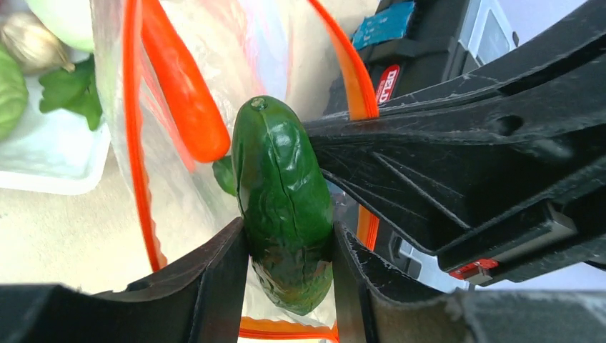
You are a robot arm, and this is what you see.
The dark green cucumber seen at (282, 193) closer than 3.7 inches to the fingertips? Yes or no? Yes.
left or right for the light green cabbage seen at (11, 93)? Left.
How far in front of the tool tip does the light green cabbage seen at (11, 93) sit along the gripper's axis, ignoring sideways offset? 4.6 inches.
